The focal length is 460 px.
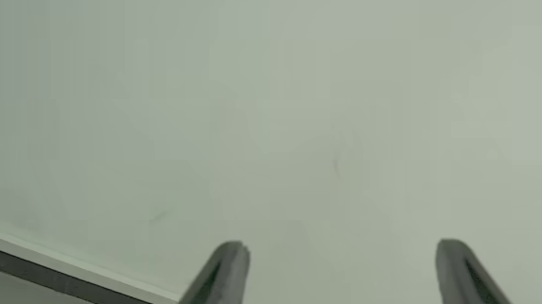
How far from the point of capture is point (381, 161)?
0.614m

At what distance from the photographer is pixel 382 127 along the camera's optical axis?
59.9 centimetres

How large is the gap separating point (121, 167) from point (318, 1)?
0.345 metres

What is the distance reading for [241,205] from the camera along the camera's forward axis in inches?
26.15

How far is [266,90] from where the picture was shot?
60.4 cm

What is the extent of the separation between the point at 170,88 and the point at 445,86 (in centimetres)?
34.6

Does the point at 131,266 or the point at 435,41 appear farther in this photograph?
the point at 131,266

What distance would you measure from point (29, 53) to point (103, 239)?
0.271m

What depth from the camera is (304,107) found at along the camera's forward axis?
1.983 feet

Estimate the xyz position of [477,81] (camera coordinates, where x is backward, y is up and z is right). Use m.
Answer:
(-0.562, 0.089, 0.256)

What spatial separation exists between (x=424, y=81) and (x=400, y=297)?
336mm

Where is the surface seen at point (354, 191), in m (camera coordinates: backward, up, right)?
(-0.634, -0.054, 0.116)

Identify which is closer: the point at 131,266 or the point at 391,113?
the point at 391,113

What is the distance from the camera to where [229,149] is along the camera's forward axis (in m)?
0.639

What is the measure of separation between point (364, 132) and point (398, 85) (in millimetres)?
73

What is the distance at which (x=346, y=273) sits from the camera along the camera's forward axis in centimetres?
68.2

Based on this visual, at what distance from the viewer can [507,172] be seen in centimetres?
59.2

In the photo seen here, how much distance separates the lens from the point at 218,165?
649mm

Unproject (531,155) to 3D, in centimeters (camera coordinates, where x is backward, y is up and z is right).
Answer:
(-58.1, -0.1, 34.6)

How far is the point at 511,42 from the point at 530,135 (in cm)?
12.3

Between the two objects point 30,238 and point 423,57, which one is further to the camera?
point 30,238
